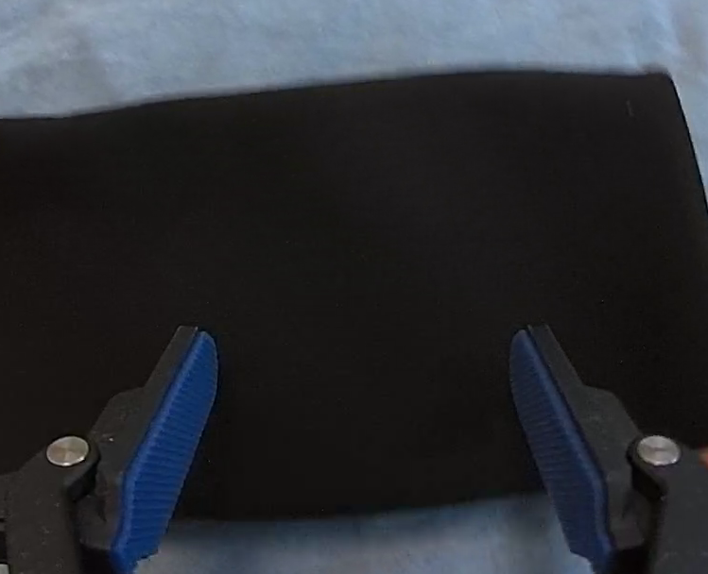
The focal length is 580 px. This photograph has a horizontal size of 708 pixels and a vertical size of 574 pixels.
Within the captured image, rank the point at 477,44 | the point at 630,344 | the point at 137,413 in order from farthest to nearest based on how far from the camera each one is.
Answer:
the point at 477,44 > the point at 630,344 > the point at 137,413

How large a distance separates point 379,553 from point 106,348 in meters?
0.089

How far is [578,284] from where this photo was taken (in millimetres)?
147

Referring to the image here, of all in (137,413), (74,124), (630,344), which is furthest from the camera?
(74,124)

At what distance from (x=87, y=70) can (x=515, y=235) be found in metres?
0.167

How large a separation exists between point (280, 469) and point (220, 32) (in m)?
0.156

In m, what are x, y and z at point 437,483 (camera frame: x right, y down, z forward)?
(0.020, 0.049, 0.137)

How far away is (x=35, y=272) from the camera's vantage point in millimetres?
157

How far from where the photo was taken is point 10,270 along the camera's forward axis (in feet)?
0.515

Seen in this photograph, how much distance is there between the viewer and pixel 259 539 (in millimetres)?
137

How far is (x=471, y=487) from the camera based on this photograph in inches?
5.39

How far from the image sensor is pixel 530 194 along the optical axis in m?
0.155

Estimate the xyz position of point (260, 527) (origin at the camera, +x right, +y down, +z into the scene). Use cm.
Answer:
(-2.3, 6.2, 13.9)

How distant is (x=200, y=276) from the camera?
15.4cm

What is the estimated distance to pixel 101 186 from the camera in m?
0.162

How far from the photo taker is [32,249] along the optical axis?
6.25 inches

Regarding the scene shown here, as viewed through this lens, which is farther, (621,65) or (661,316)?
(621,65)

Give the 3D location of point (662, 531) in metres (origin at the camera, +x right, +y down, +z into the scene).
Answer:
(0.038, 0.033, 0.062)

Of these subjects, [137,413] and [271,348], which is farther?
[271,348]

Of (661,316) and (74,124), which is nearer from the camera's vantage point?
(661,316)

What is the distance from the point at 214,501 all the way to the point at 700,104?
0.677 feet

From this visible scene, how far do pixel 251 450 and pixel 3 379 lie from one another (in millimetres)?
76

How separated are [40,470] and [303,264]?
0.304 ft
